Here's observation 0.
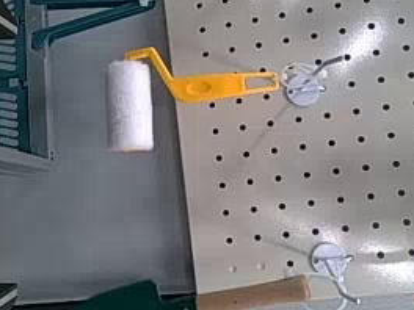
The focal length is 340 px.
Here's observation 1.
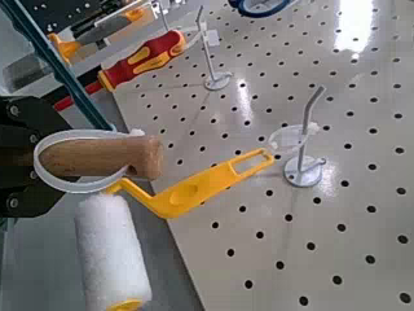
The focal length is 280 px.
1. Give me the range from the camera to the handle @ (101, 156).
approximately 0.105 m
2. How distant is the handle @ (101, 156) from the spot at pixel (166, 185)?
approximately 0.195 m
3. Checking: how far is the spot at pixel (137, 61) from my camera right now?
approximately 0.291 m
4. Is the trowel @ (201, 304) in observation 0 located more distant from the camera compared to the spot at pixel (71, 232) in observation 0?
no
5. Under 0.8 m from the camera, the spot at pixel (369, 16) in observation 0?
yes
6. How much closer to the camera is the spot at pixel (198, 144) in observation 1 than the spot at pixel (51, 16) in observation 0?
0.107 m
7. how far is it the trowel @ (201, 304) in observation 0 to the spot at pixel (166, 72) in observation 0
approximately 0.198 m
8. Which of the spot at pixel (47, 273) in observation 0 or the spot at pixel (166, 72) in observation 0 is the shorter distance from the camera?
the spot at pixel (166, 72) in observation 0
